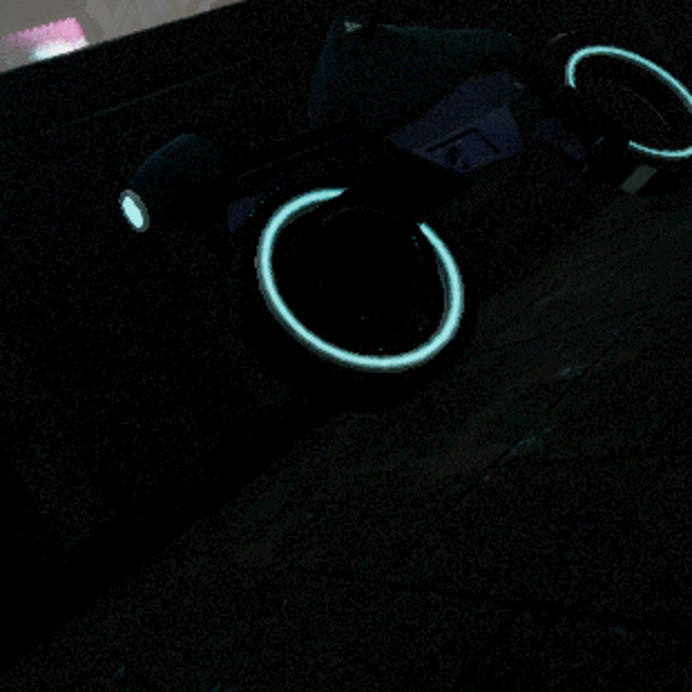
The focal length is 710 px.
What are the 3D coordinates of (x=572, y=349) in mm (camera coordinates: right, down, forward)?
(699, -2, 2260)

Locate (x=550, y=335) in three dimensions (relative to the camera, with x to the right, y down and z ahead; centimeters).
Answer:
(71, -5, 253)

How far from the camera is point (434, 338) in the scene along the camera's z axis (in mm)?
2539

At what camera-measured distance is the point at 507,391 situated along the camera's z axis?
223cm

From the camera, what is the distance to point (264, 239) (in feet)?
8.19

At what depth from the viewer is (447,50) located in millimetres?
3148

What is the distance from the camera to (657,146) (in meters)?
4.90

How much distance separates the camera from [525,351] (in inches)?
99.3

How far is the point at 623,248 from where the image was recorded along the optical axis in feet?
10.4

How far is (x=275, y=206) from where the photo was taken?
261cm

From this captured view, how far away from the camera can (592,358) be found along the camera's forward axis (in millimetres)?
2083
